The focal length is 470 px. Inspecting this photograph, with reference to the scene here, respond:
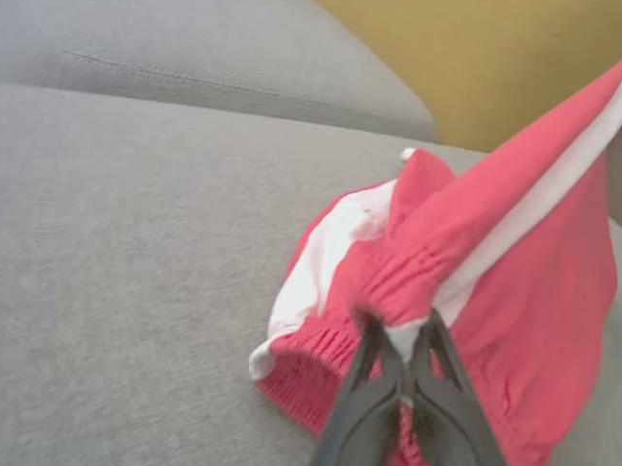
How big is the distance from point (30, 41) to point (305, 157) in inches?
12.74

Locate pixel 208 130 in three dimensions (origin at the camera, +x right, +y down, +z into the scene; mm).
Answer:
(-68, -69, 350)

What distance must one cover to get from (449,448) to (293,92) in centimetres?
58.1

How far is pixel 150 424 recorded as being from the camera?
0.162m

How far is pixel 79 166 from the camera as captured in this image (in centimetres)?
26.6

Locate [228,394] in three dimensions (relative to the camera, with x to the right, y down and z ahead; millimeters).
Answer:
(-30, 60, 179)

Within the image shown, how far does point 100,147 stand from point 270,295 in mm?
137

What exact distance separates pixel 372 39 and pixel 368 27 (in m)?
0.033

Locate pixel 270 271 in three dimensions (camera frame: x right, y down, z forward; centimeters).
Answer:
(-1.9, 1.9, 23.8)

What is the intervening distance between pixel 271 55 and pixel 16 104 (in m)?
0.376

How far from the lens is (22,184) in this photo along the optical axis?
24.0cm

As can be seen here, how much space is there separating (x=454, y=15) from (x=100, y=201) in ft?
2.409

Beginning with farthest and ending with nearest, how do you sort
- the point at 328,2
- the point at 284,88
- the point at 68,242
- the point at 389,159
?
the point at 328,2 → the point at 284,88 → the point at 389,159 → the point at 68,242

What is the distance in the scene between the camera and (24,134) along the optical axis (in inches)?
10.92

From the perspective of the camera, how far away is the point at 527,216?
12.9 cm

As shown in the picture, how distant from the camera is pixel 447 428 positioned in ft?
0.226

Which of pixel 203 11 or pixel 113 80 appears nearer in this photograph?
pixel 113 80

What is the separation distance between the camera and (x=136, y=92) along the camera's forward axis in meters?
0.527

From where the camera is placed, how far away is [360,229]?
0.239 meters

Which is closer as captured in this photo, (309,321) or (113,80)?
(309,321)

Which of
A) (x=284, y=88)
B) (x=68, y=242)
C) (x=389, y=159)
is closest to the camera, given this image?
(x=68, y=242)

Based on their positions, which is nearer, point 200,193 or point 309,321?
point 309,321

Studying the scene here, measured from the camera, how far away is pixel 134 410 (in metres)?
0.164
